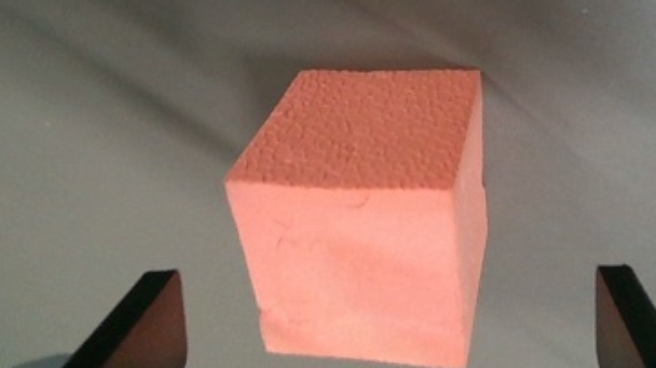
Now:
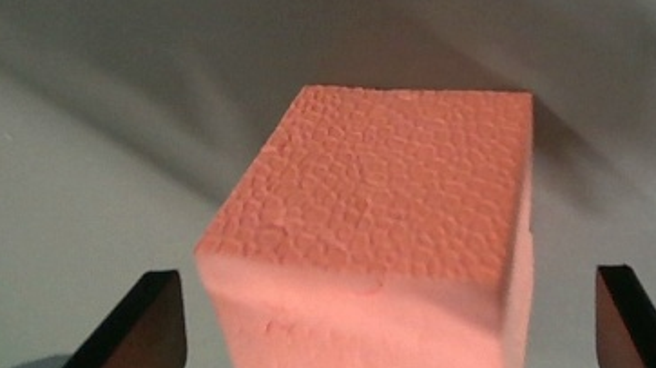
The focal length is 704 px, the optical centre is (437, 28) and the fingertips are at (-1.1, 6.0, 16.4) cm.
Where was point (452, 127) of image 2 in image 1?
[418, 95]
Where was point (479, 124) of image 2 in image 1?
[439, 92]
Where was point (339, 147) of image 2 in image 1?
[331, 111]
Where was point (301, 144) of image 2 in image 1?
[301, 110]
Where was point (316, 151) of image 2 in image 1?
[313, 114]
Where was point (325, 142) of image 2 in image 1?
[320, 108]
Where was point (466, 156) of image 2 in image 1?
[429, 114]
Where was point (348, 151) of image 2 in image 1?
[338, 113]
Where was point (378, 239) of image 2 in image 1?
[364, 168]
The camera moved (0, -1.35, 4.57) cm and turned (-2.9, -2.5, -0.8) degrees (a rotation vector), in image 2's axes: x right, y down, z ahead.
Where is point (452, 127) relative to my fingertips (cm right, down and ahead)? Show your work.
Same point in image 1: (418, 95)
Lens distortion: small
With the camera's turn undone = (418, 95) rotated by (2.9, 2.5, 0.8) degrees = (448, 59)
Shift in y = 59 - 127 = -68 px
Pixels from centre = 59 - 28 = 31 px
Depth = (focal length · move down - pixels from centre · move ahead) / shift = (704 · (-1.35) - 31 · 4.57) / (-68) = (-950.4 - 141.67) / (-68) = -1092.07 / (-68) = 16.1 cm
Right of the camera = (x - centre x) · depth / focal length = (452 - 437) · 16.1 / 704 = 0.3 cm
Down from the camera = (y - centre y) · depth / focal length = (127 - 28) · 16.1 / 704 = 2.3 cm
From the fingertips = (right, down, depth) - fingertips = (0.3, 2.3, 16.1) - (-1.1, 6.0, 16.4) = (1.4, -3.7, -0.3) cm
Is that point where the fingertips would close? no
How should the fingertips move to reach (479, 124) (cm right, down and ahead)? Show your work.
Same point in image 1: (439, 92)
Lens distortion: small
With the camera's turn undone = (439, 92) rotated by (2.9, 2.5, 0.8) degrees = (469, 56)
Shift in y = 56 - 124 = -68 px
Pixels from centre = 56 - 28 = 28 px
Depth = (focal length · move down - pixels from centre · move ahead) / shift = (704 · (-1.35) - 28 · 4.57) / (-68) = (-950.4 - 127.96) / (-68) = -1078.36 / (-68) = 15.9 cm
Right of the camera = (x - centre x) · depth / focal length = (479 - 437) · 15.9 / 704 = 0.9 cm
Down from the camera = (y - centre y) · depth / focal length = (124 - 28) · 15.9 / 704 = 2.2 cm
From the fingertips = (right, down, depth) - fingertips = (0.9, 2.2, 15.9) - (-1.1, 6.0, 16.4) = (2.0, -3.8, -0.5) cm
Is that point where the fingertips would close? no
